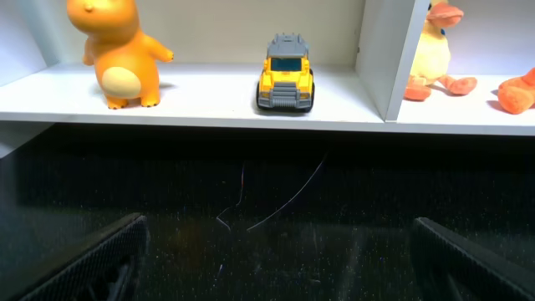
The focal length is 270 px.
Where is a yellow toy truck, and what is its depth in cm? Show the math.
Location: (285, 88)
Edges: (285, 35), (285, 109)
Span in pixels = 109 - 35 = 74 px
Actual span ~ 8.0 cm
Distance = focal length * actual span / span in pixels = 270 * 8.0 / 74 = 29.2 cm
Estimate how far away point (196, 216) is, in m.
0.303
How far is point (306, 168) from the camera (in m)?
0.374
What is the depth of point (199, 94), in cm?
35.6
